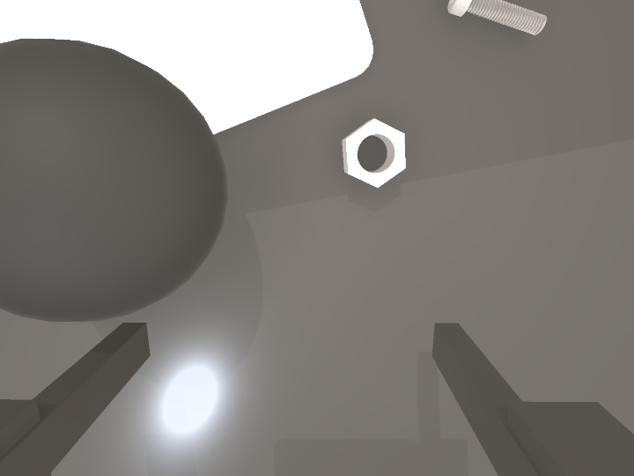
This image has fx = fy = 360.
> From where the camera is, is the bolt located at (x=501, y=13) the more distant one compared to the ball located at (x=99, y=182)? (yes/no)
Yes.
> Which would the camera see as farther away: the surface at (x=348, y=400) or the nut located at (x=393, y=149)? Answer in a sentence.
The farther one is the surface at (x=348, y=400).
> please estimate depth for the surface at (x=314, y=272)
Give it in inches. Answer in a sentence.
I'd estimate 5.4 inches.
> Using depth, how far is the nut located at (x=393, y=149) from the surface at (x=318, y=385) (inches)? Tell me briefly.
Close to 3.9 inches.
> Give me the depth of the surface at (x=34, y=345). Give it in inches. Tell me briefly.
Around 5.4 inches.
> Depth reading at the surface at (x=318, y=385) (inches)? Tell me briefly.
5.9 inches, roughly.
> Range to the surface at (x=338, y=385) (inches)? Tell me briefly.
Estimated at 5.9 inches.
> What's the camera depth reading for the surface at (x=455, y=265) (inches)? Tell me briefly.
Close to 5.5 inches.
